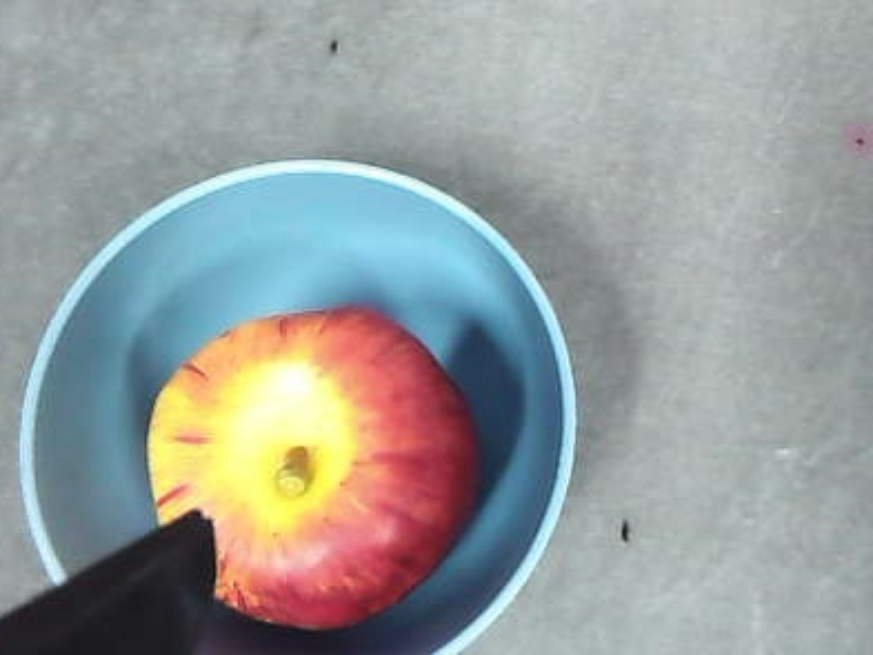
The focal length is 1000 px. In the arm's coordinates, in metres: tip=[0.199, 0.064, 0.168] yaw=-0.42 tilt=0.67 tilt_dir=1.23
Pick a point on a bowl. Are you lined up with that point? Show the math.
Bowl: pixel (116, 305)
Spot straight below the gripper: (586, 577)
Error right in the image ~ -0.110 m
Error up in the image ~ 0.059 m
Image right, in the arm's axes = (cos(yaw), sin(yaw)) = (cos(-0.42), sin(-0.42)) = (0.913, -0.408)
Image up, in the arm's axes = (-sin(yaw), cos(yaw)) = (0.408, 0.913)
Move = error right * image right + error up * image up = -0.110 * (0.913, -0.408) + 0.059 * (0.408, 0.913) = (-0.076, 0.099) m
Target = tip + move = (0.199, 0.064) + (-0.076, 0.099) = (0.123, 0.163) m
Length of the move = sqrt((-0.076)**2 + 0.099**2) = 0.125 m
Lined up (within 0.02 m)? 0.125 >= 0.02, so no
